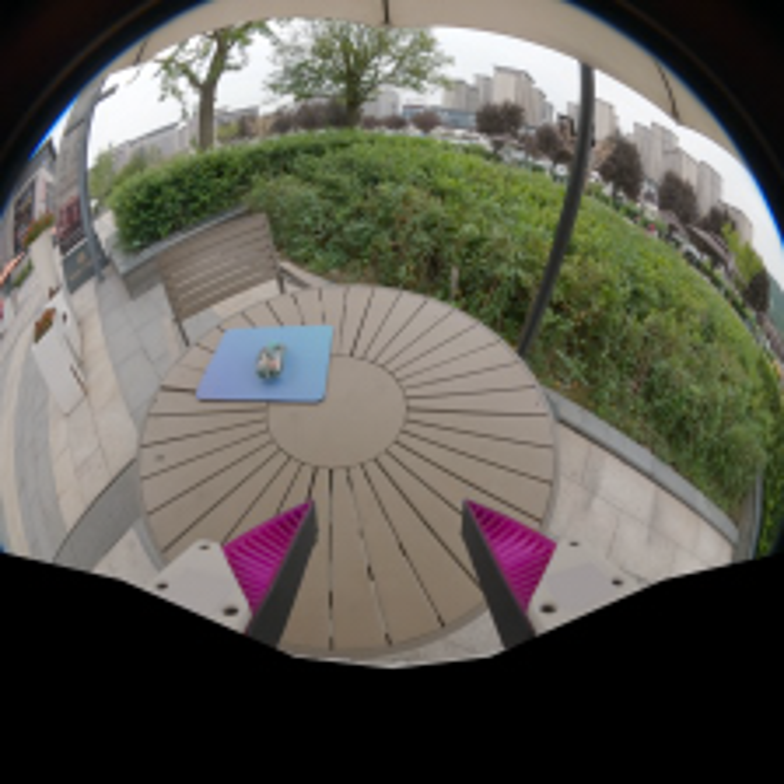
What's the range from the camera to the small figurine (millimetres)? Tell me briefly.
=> Roughly 536 mm.
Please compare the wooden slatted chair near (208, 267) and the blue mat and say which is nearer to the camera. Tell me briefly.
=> The blue mat is nearer the lens.
